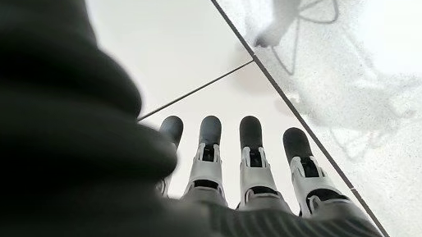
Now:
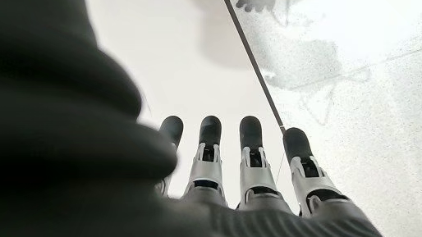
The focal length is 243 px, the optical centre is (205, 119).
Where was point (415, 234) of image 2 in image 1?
out of view
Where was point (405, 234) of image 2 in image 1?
out of view
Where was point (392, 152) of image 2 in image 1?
out of view
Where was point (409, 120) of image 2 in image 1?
out of view
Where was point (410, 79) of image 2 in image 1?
out of view
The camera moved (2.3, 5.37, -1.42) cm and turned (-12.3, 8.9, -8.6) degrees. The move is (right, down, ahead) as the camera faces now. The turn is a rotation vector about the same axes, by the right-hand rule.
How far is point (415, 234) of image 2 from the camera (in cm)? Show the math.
Same point in image 1: out of view, so can't triangulate
Depth ≈ 61.4 cm
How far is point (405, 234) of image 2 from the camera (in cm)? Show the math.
Same point in image 1: out of view, so can't triangulate
Depth ≈ 62.2 cm
